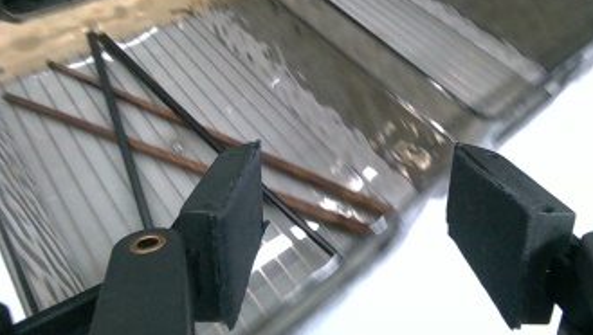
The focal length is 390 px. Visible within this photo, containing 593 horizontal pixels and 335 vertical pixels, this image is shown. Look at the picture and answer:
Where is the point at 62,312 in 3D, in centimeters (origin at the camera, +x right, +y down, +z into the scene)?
(-3.8, 2.4, 6.8)

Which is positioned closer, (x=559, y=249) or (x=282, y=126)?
(x=559, y=249)

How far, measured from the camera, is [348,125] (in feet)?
0.722

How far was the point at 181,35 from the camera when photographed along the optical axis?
1.004ft

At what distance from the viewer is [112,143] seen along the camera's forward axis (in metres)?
0.246

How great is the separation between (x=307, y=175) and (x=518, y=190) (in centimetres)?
16.3

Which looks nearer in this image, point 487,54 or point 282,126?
point 282,126

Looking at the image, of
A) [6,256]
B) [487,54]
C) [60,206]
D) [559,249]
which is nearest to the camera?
[559,249]

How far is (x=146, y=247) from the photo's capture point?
70 mm

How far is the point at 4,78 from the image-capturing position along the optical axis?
0.272 meters

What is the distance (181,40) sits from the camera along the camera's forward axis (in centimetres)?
30.2

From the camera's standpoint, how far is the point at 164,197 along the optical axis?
8.97 inches

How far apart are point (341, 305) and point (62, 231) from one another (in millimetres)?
150

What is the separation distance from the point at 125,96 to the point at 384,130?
175mm

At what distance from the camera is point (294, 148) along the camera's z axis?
25.0 cm

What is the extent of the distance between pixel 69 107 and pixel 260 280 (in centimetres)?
17.0

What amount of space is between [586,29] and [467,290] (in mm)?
201

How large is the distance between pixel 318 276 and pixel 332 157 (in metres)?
0.075

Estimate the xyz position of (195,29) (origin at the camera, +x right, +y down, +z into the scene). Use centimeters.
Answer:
(-7.9, -10.9, 31.0)

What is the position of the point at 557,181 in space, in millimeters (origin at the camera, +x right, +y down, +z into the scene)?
(173, 9, 247)

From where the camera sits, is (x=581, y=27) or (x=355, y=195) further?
(x=581, y=27)

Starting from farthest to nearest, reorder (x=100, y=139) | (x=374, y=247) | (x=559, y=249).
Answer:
(x=100, y=139)
(x=374, y=247)
(x=559, y=249)

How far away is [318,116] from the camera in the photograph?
0.788 feet
